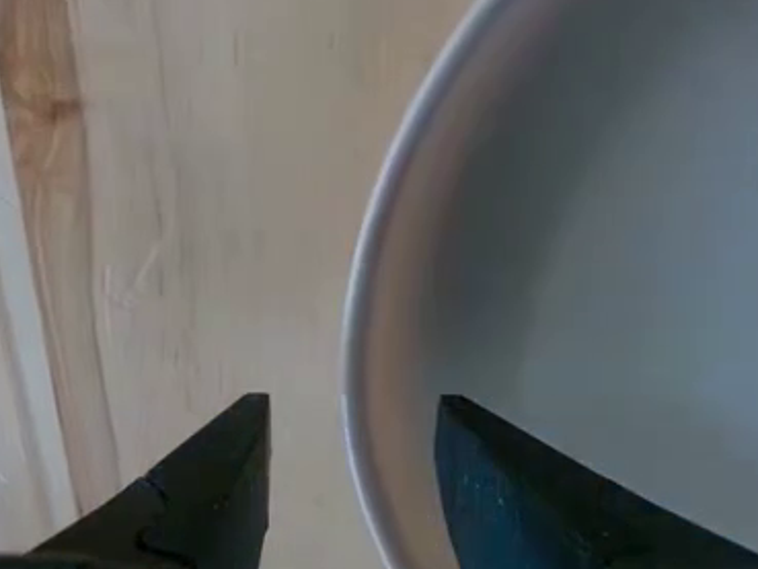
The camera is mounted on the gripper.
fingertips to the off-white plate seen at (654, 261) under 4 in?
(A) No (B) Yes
(B) Yes
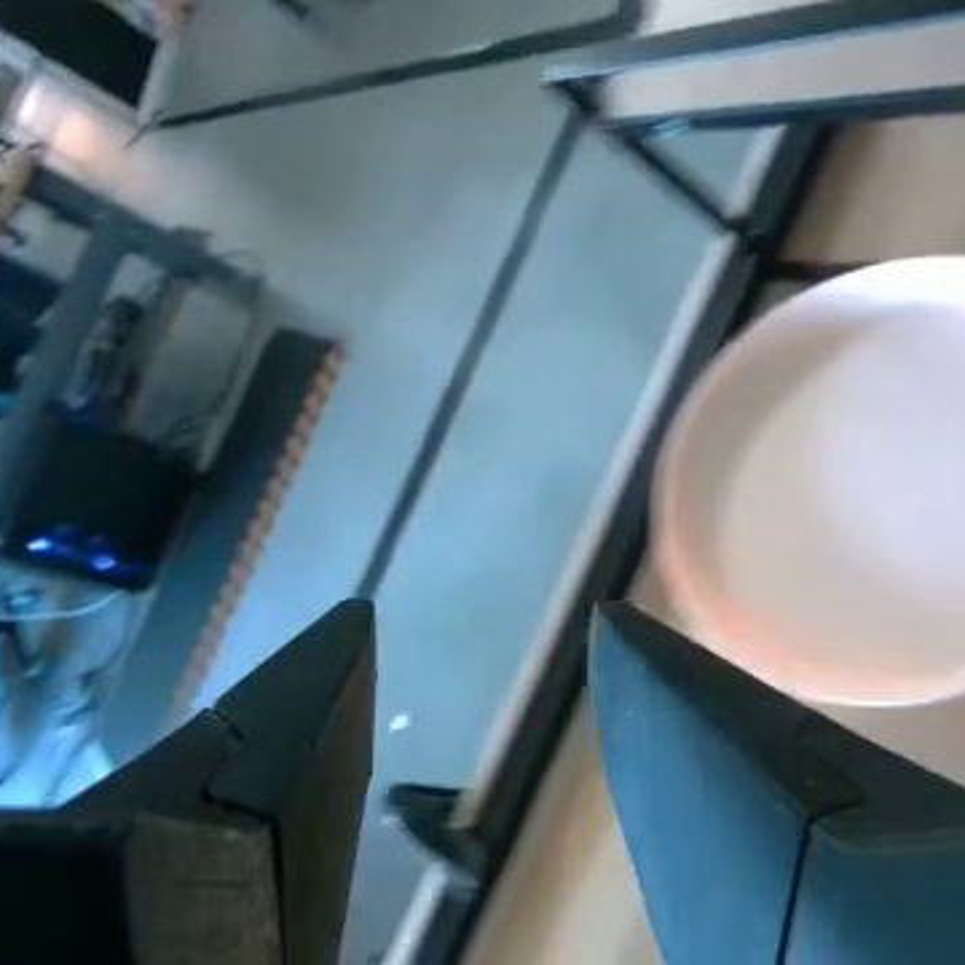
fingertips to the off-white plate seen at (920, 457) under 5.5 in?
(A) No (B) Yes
(A) No
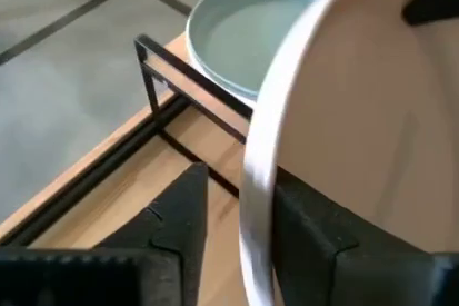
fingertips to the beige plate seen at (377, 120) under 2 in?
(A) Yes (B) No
(B) No
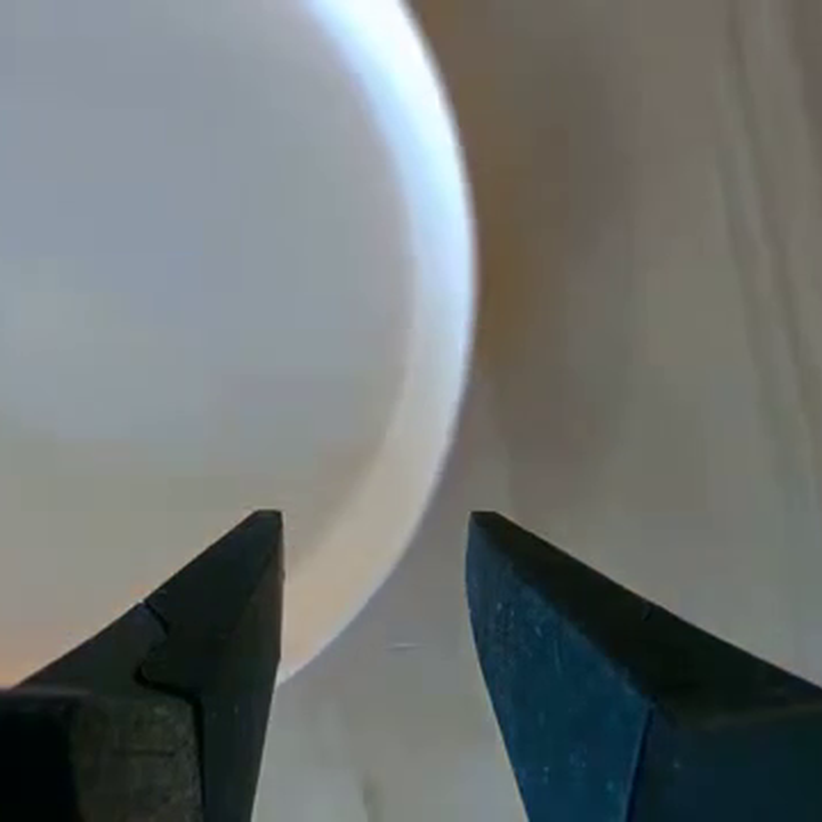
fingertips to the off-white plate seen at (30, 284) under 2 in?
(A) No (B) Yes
(A) No
